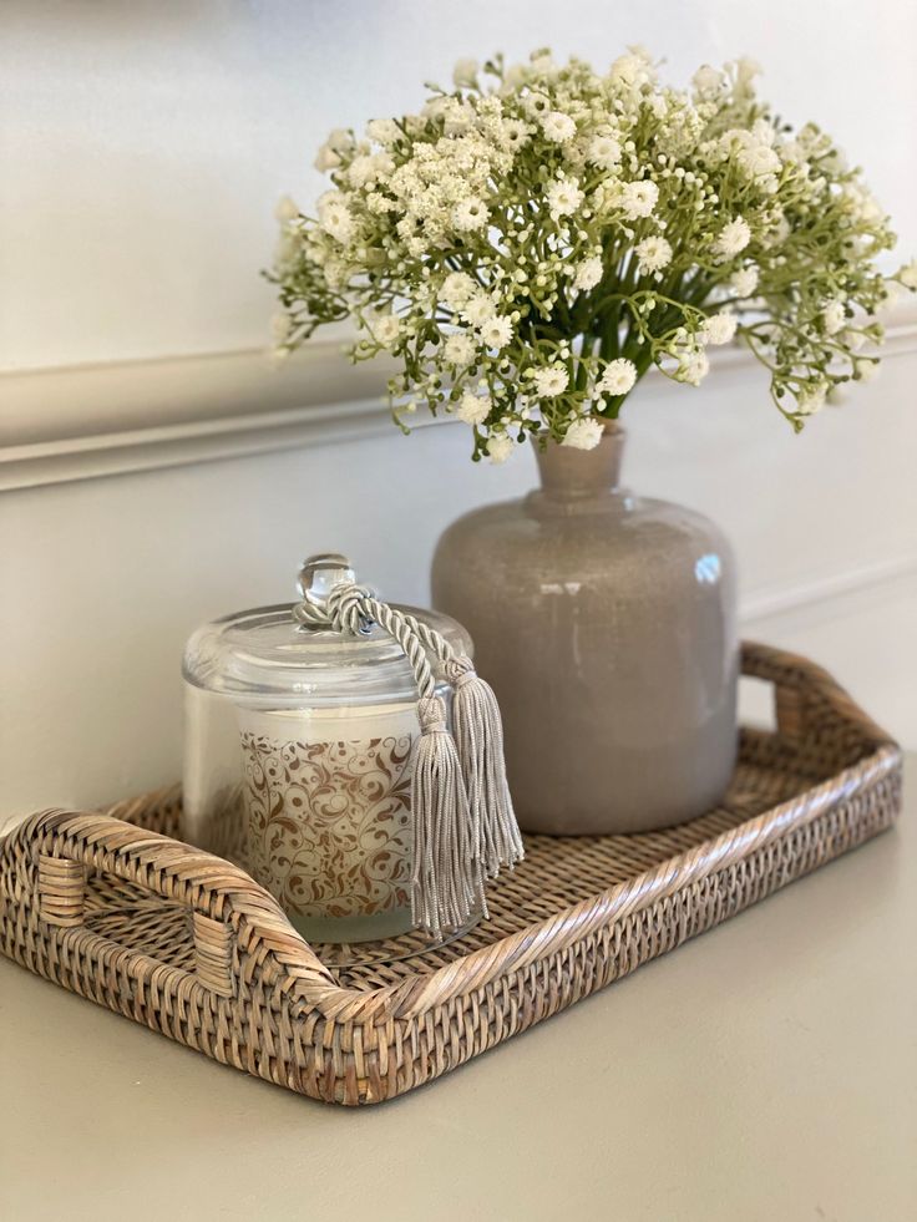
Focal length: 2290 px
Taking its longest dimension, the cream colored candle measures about 101 mm.
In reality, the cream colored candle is 70 mm wide.
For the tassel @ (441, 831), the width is 27 mm.
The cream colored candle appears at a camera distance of 991 mm.
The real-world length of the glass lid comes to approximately 123 mm.
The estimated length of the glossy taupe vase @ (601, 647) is 190 mm.
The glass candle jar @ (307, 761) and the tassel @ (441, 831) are 69 mm apart.
